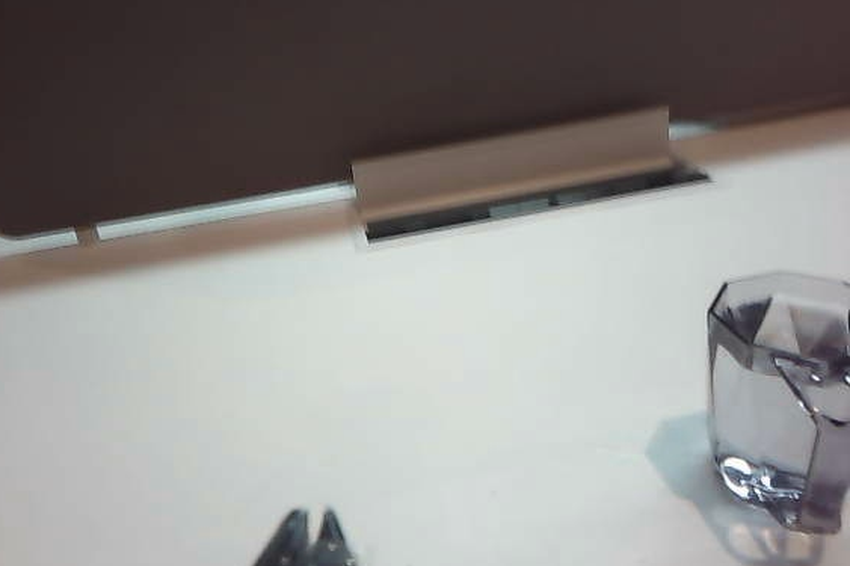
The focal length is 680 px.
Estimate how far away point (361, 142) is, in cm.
76.8
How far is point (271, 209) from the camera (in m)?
0.81
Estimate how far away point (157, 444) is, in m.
0.46
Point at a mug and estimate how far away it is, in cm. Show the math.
Location: (782, 399)
Edges: (779, 273), (779, 519)
Size in the image = 519 − 273 = 246 px
Real size ≈ 12.1 cm
Distance = focal length × real size ÷ size in the image = 680 × 12.1 ÷ 246 = 33.4 cm
